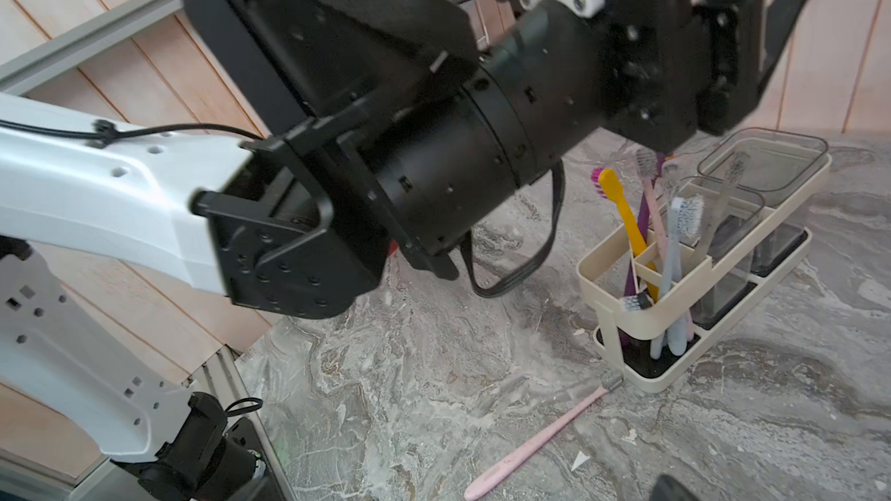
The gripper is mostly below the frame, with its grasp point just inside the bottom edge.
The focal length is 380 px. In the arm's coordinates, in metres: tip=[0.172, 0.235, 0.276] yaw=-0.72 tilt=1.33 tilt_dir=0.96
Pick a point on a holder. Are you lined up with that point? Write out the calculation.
Holder: pixel (764, 205)
Spot straight below the gripper: below the image
Gap right in the image ≈ 0.199 m
Gap up in the image ≈ 0.241 m
Image right, in the arm's axes = (cos(yaw), sin(yaw)) = (cos(-0.72), sin(-0.72)) = (0.752, -0.659)
Image up, in the arm's axes = (-sin(yaw), cos(yaw)) = (0.659, 0.752)
Move = gap right · image right + gap up · image up = 0.199 · (0.752, -0.659) + 0.241 · (0.659, 0.752) = (0.308, 0.050) m
New position = tip + move = (0.172, 0.235) + (0.308, 0.050) = (0.480, 0.285) m
Length of the move = √(0.308² + 0.050²) = 0.312 m
Lined up (within 0.02 m)? 0.312 ≥ 0.02, so no
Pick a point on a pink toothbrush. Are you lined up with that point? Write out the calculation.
Pink toothbrush: pixel (488, 480)
Spot straight below the gripper: below the image
Gap right in the image ≈ -0.089 m
Gap up in the image ≈ 0.120 m
Image right, in the arm's axes = (cos(yaw), sin(yaw)) = (cos(-0.72), sin(-0.72)) = (0.752, -0.659)
Image up, in the arm's axes = (-sin(yaw), cos(yaw)) = (0.659, 0.752)
Move = gap right · image right + gap up · image up = -0.089 · (0.752, -0.659) + 0.120 · (0.659, 0.752) = (0.012, 0.149) m
New position = tip + move = (0.172, 0.235) + (0.012, 0.149) = (0.184, 0.384) m
Length of the move = √(0.012² + 0.149²) = 0.149 m
Lined up (within 0.02 m)? 0.149 ≥ 0.02, so no
